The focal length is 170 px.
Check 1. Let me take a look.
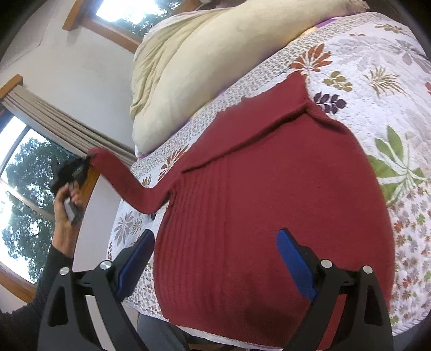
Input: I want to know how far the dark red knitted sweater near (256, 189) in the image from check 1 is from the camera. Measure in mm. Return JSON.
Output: {"value_mm": 283}
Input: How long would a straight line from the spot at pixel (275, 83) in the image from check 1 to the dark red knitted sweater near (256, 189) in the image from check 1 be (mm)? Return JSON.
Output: {"value_mm": 350}
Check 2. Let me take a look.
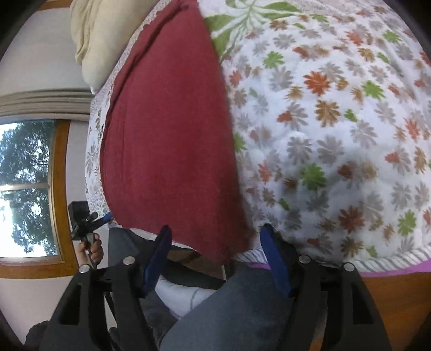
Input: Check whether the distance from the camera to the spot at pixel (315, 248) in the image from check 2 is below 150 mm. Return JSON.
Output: {"value": true}
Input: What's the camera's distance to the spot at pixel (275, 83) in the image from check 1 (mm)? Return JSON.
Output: {"value_mm": 406}
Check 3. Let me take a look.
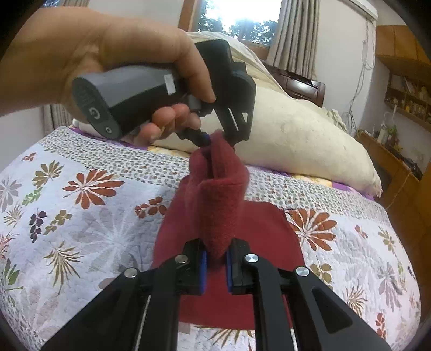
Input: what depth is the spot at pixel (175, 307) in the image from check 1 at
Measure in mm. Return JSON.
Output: {"value_mm": 289}
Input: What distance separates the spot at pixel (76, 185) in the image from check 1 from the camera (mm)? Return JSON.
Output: {"value_mm": 371}
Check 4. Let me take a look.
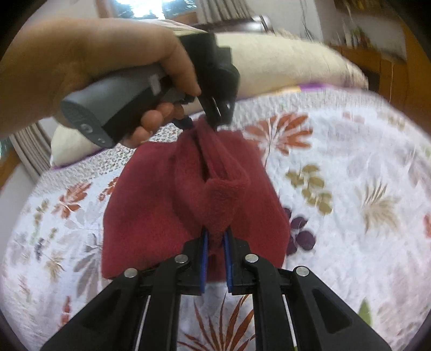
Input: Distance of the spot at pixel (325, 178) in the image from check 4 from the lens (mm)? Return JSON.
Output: {"value_mm": 185}
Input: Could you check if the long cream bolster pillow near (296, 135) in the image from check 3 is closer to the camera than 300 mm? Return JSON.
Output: {"value": false}
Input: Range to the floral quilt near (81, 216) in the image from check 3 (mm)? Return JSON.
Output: {"value_mm": 284}
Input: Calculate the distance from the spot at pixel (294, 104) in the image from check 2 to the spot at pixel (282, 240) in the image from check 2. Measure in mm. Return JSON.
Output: {"value_mm": 77}
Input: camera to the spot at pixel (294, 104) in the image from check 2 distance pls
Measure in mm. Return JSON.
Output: {"value_mm": 71}
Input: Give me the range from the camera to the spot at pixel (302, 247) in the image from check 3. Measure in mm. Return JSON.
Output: {"value_mm": 326}
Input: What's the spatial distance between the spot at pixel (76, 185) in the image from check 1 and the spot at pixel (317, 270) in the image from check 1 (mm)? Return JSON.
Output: {"value_mm": 567}
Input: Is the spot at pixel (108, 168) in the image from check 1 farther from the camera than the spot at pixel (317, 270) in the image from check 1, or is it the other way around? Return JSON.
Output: {"value": "spot at pixel (108, 168) in the image from check 1"}
